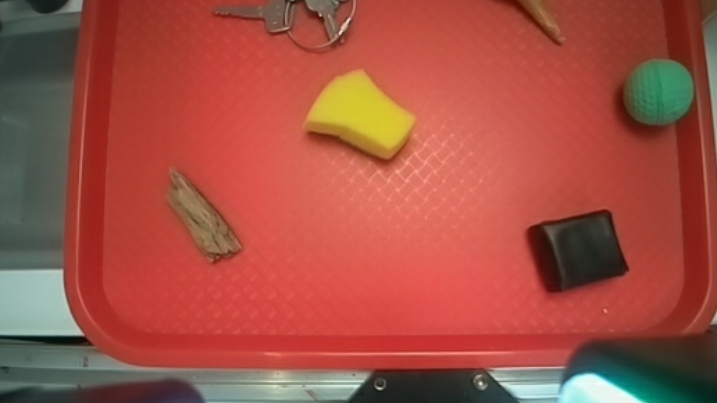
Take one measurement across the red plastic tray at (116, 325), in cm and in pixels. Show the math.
True span ≈ 41.4 cm
Edges: (71, 138), (712, 138)
Span in pixels = 712 - 71 = 641 px
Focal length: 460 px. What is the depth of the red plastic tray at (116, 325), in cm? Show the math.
Depth = focal length × true span / span in pixels = 460 × 41.4 / 641 = 29.7 cm
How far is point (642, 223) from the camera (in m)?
0.299
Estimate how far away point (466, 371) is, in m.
0.279
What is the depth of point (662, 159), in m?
0.302
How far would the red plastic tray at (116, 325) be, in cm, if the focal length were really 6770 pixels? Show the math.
Depth = focal length × true span / span in pixels = 6770 × 41.4 / 641 = 437.3 cm
